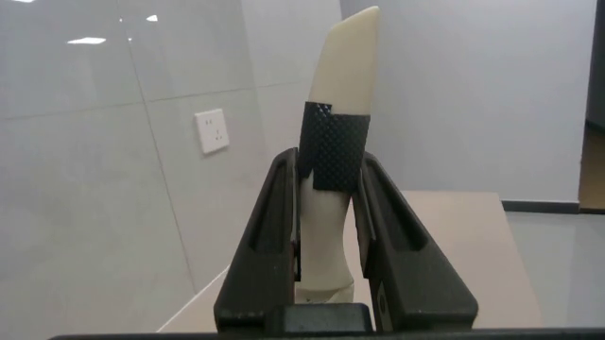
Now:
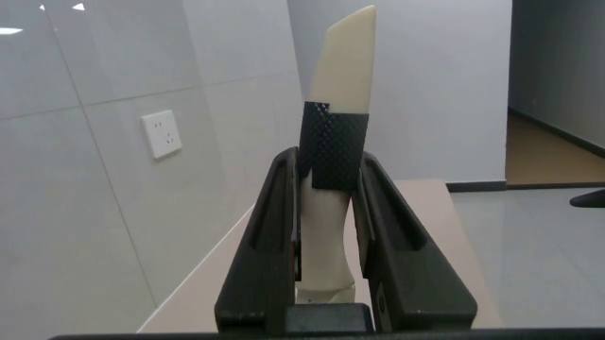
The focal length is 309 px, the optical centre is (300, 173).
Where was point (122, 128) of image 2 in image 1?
[177, 124]
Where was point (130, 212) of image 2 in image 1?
[179, 201]
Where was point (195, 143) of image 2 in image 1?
[243, 141]
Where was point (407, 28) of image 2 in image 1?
[470, 34]
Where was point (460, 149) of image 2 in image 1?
[524, 165]
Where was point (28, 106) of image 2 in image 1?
[101, 100]
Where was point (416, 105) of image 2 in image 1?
[475, 115]
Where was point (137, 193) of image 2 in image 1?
[186, 184]
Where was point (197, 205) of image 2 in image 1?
[240, 201]
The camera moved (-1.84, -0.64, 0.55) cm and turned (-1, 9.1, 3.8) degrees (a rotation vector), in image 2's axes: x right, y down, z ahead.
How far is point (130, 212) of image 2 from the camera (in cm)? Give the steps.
Same point in image 1: (179, 201)
Lens distortion: small
With the camera's turn undone = (179, 201) rotated by (1, -9.1, -3.8) degrees = (121, 208)
Disparity in x = 121 - 130 = -9 px, too small to triangulate
Depth by eye ~ 51.7 cm
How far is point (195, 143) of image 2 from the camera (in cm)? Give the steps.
Same point in image 1: (243, 141)
Lens distortion: small
With the camera's turn undone = (243, 141) rotated by (1, -9.1, -3.8) degrees = (188, 140)
Disparity in x = 188 - 195 = -7 px, too small to triangulate
Depth by eye ~ 70.2 cm
